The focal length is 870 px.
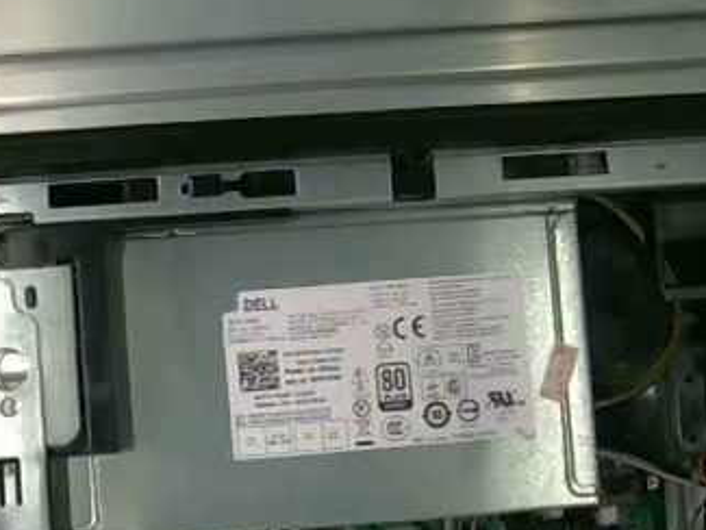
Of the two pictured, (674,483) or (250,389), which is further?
(674,483)

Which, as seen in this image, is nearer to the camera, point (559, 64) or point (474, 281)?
point (474, 281)

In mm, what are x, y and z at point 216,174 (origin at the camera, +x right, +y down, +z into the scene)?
(-34, -22, 211)

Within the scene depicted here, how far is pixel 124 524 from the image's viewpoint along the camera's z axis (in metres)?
0.205

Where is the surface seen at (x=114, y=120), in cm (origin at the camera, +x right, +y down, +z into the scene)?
(-10.6, -6.4, 37.9)

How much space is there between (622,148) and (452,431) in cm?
8.2

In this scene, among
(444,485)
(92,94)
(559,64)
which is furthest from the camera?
(559,64)

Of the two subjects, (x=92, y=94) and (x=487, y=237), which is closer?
(x=487, y=237)

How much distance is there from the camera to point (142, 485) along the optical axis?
0.679ft

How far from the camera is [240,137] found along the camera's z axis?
211mm

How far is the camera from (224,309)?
217mm

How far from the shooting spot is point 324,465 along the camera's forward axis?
0.708 ft

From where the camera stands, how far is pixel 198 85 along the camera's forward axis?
15.28 inches

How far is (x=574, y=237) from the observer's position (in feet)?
0.772

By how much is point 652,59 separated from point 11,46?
0.290m

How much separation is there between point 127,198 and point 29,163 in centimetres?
2.5

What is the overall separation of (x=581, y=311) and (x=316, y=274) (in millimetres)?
69

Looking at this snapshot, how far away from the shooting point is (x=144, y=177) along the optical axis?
0.686 feet

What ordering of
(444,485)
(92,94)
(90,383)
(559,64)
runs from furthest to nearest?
(559,64) > (92,94) > (444,485) > (90,383)

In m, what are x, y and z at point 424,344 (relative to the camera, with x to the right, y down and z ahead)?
(0.018, 0.021, 0.224)

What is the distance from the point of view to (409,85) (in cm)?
40.5

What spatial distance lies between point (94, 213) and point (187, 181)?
0.024 meters

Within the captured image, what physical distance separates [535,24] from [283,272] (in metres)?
0.247
